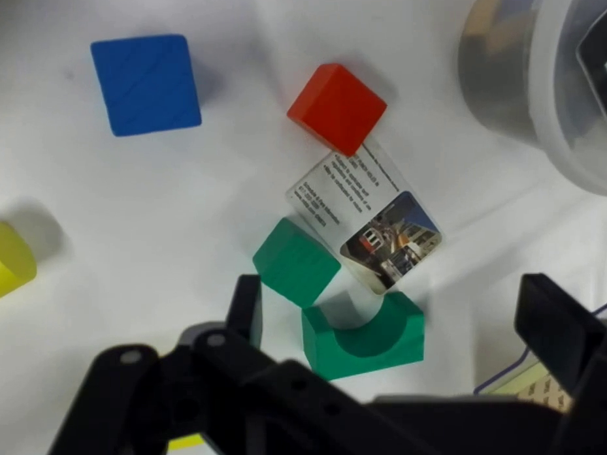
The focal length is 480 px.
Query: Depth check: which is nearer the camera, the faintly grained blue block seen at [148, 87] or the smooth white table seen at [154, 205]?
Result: faintly grained blue block
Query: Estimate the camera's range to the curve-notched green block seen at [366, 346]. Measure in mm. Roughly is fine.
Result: 257
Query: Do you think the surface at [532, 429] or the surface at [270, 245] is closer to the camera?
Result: surface at [532, 429]
